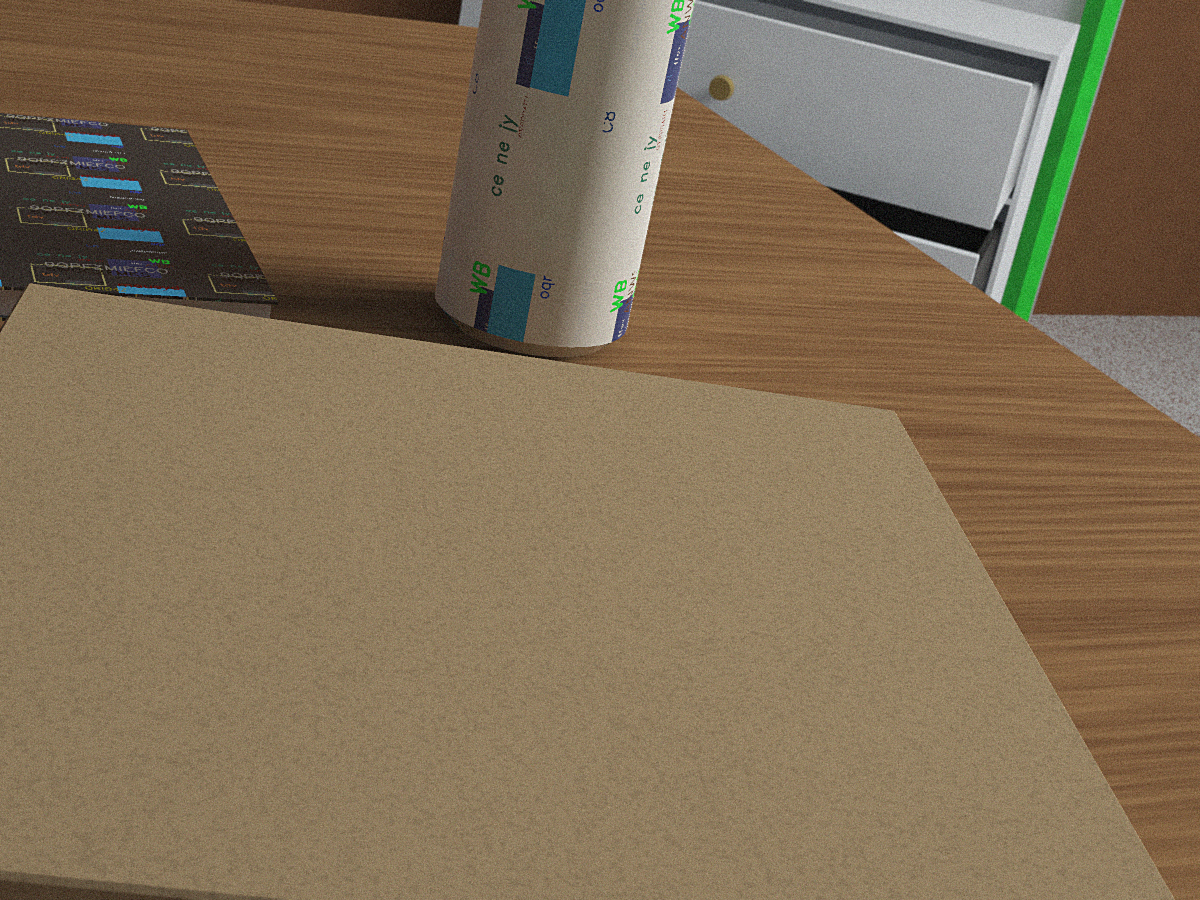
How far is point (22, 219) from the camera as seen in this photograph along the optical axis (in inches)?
23.41

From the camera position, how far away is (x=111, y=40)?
34.40 inches

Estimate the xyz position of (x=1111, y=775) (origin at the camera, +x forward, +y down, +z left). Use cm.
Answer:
(42.5, 7.4, -11.6)

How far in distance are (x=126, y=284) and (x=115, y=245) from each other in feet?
0.113

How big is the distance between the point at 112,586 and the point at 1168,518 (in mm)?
374

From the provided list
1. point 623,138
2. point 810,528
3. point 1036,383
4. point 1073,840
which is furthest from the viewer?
point 1036,383

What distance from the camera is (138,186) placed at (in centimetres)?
64.7

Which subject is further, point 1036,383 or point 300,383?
point 1036,383

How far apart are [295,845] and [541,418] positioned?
16.3cm

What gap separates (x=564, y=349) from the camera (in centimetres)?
59.7

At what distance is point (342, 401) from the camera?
1.260 feet

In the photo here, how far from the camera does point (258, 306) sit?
571 mm

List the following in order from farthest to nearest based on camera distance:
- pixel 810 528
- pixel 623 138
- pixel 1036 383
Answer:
pixel 1036 383 > pixel 623 138 > pixel 810 528

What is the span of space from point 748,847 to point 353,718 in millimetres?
61

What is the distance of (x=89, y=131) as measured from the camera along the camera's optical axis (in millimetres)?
696

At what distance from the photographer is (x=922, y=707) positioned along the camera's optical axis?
312 millimetres

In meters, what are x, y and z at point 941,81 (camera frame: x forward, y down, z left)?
(1.944, -0.381, -0.353)

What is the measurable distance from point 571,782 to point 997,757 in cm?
7.4

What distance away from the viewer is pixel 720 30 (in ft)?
6.555

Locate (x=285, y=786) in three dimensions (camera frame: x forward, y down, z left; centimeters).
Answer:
(25.8, 4.6, 4.3)

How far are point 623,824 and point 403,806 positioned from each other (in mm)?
31

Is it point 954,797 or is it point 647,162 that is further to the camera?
point 647,162

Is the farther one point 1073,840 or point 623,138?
point 623,138
